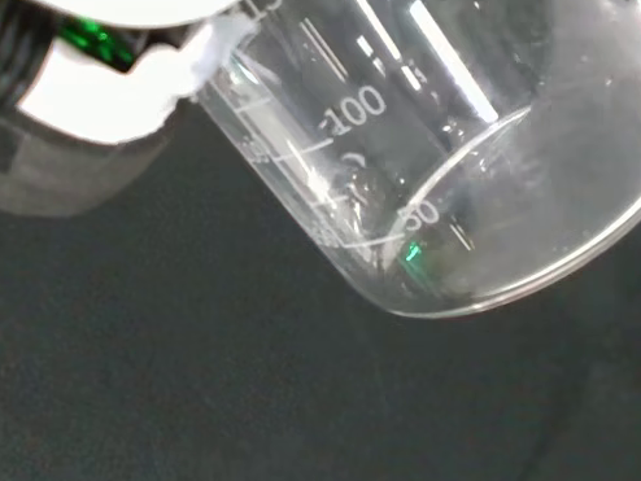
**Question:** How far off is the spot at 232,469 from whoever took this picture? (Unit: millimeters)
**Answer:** ~272 millimeters

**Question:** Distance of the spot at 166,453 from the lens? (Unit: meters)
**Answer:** ~0.261 meters

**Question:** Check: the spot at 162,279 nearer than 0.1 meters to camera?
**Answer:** No

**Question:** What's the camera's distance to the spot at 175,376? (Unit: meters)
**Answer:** ~0.259 meters

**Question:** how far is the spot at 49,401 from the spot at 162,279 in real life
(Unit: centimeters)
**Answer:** ~5.1 centimeters

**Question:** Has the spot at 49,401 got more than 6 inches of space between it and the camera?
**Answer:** Yes

